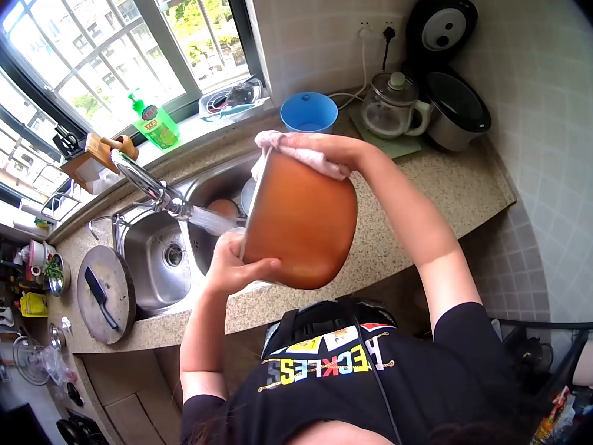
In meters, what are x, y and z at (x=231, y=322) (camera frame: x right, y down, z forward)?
(-0.181, 0.283, 0.583)

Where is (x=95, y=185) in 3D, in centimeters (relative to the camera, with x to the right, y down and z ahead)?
(-84.8, -14.8, 67.3)

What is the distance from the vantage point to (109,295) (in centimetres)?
58.2

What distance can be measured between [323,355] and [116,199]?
3.007 ft

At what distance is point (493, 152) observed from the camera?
599 millimetres

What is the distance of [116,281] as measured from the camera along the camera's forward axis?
592mm

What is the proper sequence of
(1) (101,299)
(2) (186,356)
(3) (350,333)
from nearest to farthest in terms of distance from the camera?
(3) (350,333) → (2) (186,356) → (1) (101,299)

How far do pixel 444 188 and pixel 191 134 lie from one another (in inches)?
33.83

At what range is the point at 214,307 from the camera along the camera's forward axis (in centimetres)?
30.1

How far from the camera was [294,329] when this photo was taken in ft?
1.332

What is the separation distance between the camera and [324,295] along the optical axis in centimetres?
59.3

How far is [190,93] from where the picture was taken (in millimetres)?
639

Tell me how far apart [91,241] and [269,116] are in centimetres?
89.9

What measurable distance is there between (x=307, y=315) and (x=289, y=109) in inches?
22.83

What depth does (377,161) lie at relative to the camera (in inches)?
11.74

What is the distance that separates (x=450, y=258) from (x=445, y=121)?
1.739 ft

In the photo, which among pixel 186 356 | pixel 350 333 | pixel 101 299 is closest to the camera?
pixel 350 333

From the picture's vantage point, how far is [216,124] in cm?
64.1

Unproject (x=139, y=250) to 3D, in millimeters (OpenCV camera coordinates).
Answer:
(-631, 114, 760)

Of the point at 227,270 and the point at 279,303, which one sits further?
the point at 279,303

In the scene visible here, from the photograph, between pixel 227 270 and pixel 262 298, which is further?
pixel 262 298

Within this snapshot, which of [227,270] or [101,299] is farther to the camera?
[101,299]

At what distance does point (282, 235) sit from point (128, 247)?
0.774 meters
